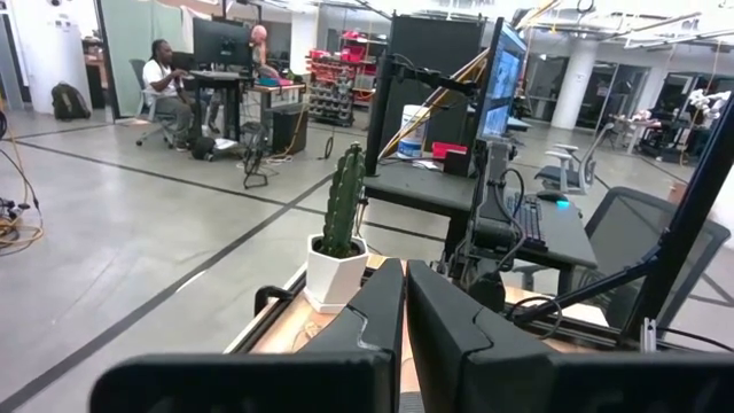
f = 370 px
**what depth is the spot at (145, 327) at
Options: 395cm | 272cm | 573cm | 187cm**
187cm

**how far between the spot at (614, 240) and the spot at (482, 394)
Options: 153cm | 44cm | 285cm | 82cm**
153cm

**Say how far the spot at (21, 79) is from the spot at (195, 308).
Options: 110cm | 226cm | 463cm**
463cm

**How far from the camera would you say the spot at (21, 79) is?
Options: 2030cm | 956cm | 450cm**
450cm

